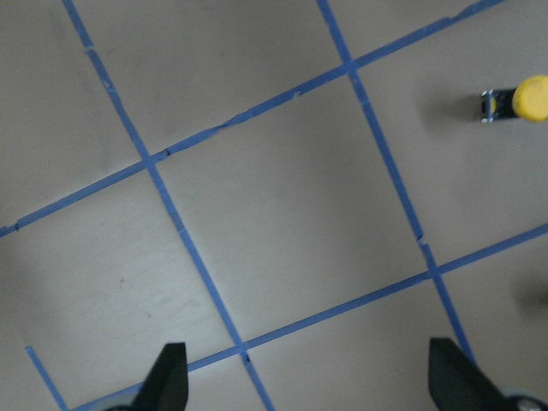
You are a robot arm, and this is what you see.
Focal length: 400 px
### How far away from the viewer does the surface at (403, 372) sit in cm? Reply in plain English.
Its depth is about 46.2 cm.

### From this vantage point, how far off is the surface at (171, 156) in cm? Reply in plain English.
Estimated at 42.2 cm.

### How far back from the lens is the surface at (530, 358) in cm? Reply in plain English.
Its depth is about 45.1 cm.

